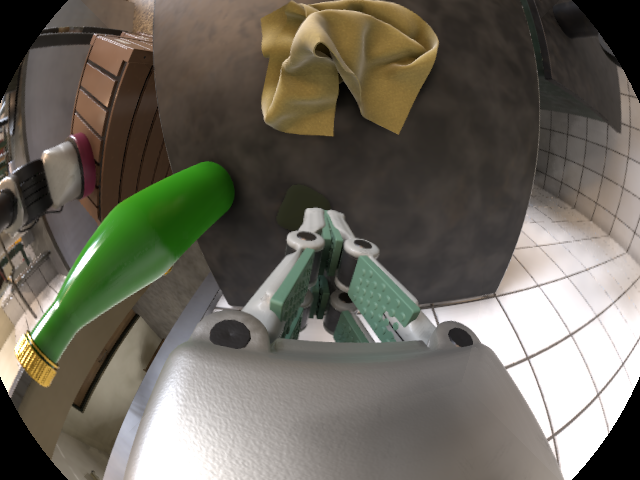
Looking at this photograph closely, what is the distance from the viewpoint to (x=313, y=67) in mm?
145

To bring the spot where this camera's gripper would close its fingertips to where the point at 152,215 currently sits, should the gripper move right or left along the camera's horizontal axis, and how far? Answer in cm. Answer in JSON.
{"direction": "left", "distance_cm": 12.7}

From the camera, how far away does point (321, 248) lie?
83mm

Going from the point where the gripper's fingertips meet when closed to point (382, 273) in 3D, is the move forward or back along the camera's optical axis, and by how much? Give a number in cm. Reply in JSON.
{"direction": "back", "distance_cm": 5.8}

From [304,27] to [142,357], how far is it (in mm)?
4307

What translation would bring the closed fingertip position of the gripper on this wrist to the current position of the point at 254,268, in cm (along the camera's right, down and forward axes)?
(-10.2, 3.5, 18.5)

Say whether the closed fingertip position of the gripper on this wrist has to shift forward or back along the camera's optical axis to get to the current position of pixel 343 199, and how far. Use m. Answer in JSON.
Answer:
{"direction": "forward", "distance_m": 0.114}

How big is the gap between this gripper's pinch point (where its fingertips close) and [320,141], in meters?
0.141

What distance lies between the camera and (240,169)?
0.233 m

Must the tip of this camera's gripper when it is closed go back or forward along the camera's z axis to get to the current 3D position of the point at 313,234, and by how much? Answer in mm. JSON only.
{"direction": "back", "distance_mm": 41}

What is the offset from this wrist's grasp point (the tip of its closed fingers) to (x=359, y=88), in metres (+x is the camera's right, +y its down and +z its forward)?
(0.034, -0.139, 0.015)

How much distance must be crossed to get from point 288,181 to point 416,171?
14.9 centimetres

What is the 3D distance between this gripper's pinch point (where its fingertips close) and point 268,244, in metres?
0.173

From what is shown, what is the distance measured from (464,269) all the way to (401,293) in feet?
0.982

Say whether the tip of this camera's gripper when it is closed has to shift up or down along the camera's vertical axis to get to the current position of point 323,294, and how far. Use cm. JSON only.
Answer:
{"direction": "down", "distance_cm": 1.8}

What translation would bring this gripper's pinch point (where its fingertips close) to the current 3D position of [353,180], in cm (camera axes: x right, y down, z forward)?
(3.8, -7.7, 10.0)

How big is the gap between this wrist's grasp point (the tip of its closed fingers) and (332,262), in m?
0.033

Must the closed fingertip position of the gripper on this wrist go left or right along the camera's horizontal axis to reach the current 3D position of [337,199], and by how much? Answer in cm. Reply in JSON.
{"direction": "right", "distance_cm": 2.1}

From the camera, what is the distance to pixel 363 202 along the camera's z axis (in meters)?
0.242

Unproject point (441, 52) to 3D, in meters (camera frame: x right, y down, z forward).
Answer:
(0.132, -0.204, 0.134)
